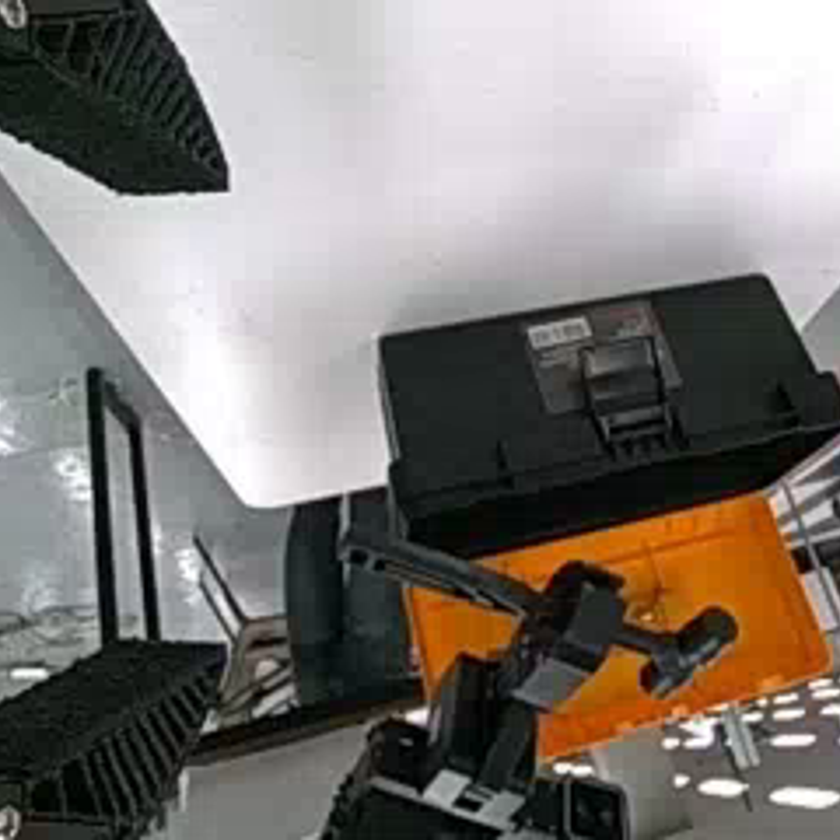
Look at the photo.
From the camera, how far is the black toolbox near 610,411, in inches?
21.5
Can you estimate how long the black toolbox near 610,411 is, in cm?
34.0
